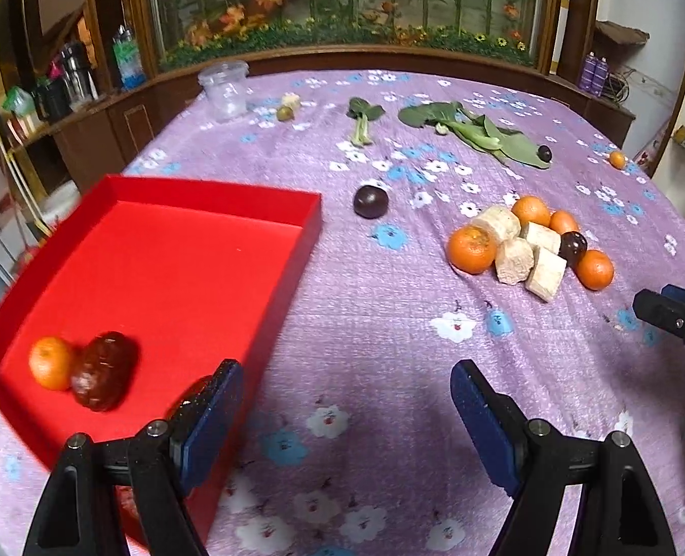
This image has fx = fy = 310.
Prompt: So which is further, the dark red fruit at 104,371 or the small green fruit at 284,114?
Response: the small green fruit

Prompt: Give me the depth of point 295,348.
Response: approximately 17.5 centimeters

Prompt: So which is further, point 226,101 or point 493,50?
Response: point 493,50

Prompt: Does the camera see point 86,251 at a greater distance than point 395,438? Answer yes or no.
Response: yes

